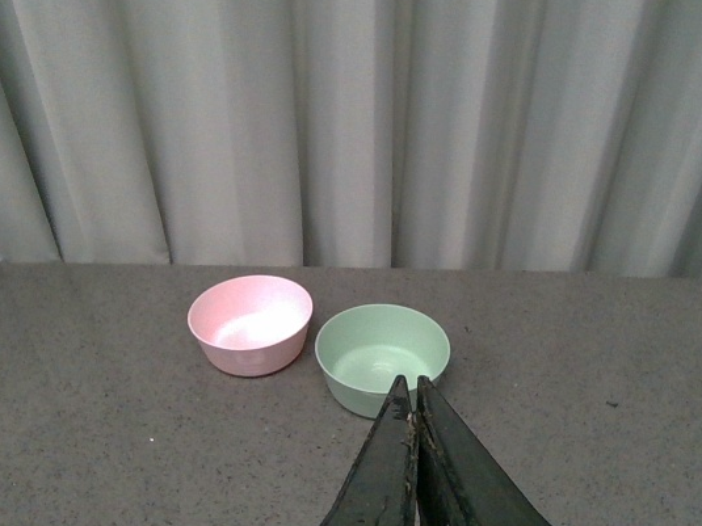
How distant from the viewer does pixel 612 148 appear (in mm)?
604

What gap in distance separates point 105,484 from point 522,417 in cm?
34.6

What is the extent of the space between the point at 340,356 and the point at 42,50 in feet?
1.408

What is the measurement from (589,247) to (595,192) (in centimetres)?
9.4

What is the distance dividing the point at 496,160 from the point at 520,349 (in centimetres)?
23.4

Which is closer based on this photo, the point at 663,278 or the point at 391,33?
the point at 391,33

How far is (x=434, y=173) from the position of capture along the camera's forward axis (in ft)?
2.093

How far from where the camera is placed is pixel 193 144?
0.608m

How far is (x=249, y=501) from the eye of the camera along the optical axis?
38.3 cm

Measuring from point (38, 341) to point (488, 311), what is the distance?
1.611ft

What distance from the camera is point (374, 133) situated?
58.9cm

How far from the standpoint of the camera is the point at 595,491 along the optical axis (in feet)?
1.278

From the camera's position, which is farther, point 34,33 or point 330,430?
point 34,33

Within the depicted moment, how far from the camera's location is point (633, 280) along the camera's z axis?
657 millimetres

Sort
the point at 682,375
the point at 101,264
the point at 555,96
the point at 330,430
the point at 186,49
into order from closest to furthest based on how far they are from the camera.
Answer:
the point at 330,430
the point at 682,375
the point at 186,49
the point at 555,96
the point at 101,264

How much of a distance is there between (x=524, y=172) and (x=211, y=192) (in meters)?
0.385

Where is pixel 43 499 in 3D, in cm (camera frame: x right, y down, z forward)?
(-23.0, 17.7, 38.6)

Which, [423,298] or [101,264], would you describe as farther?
[101,264]

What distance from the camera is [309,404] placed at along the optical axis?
1.538ft

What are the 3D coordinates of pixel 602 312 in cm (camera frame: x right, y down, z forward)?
(28.9, 5.7, 59.3)

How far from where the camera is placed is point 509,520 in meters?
0.064

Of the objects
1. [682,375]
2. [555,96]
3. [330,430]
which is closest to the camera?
[330,430]

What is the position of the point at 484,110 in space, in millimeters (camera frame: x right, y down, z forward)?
(148, -168, 577)
